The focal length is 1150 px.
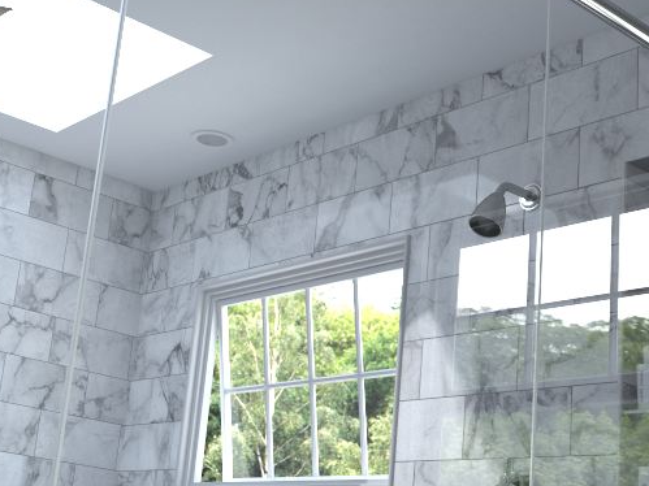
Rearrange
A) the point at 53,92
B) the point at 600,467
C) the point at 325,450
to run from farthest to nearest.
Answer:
the point at 53,92, the point at 325,450, the point at 600,467

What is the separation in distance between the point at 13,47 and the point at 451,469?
130 inches

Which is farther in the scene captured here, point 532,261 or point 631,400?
point 532,261

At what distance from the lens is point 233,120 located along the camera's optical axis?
242 inches

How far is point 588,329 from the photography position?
5328 mm

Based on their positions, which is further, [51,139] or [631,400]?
[51,139]

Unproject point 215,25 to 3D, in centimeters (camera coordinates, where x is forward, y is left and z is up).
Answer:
(584, 55, 110)

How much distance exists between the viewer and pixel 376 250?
5.71 meters

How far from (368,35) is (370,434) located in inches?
82.1

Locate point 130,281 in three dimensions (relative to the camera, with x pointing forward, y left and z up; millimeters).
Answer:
(6136, 1039, -206)

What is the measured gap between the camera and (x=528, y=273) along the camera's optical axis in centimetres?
550

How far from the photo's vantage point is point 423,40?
6068 mm

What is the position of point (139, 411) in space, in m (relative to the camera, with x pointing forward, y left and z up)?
(5.68, 0.92, -0.84)

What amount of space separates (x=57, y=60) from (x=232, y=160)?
112 cm

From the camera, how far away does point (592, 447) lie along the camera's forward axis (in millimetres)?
4941

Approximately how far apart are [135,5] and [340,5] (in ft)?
3.38

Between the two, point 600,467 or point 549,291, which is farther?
point 549,291

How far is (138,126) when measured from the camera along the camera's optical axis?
20.1 feet

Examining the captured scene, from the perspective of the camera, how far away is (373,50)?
19.8 feet

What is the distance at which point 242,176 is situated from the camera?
627 cm

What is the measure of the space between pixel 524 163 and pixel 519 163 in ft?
0.09

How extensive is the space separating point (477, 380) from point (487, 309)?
388mm

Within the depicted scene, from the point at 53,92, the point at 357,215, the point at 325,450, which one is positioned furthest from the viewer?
the point at 53,92
